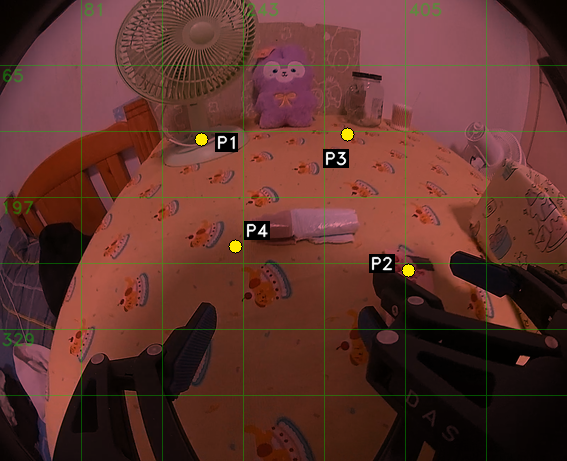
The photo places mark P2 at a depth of 0.15 meters.
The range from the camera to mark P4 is 0.18 meters.
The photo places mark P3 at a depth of 0.39 meters.
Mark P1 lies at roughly 0.34 meters from the camera.
